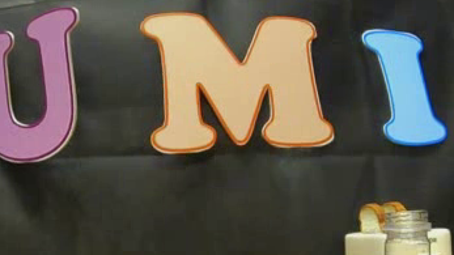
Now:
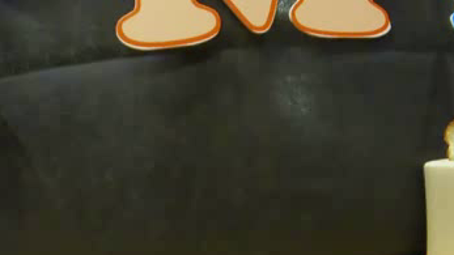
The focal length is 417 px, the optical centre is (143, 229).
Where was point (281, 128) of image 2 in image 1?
[249, 207]
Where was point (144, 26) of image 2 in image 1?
[168, 138]
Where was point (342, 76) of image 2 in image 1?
[294, 173]
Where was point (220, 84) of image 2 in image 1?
[212, 176]
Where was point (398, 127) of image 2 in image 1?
[332, 207]
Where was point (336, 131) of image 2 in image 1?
[286, 210]
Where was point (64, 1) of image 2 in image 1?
[120, 109]
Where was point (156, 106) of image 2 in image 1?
[170, 188]
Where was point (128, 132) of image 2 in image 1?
[151, 204]
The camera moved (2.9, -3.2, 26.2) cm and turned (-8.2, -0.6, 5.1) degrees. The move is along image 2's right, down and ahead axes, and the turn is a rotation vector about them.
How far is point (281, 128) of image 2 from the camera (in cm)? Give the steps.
Same point in image 1: (249, 207)
Lens distortion: too large to triangulate
Estimated depth ~ 44.9 cm
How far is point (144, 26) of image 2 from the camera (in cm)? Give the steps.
Same point in image 1: (168, 138)
Lens distortion: too large to triangulate
Estimated depth ~ 40.7 cm
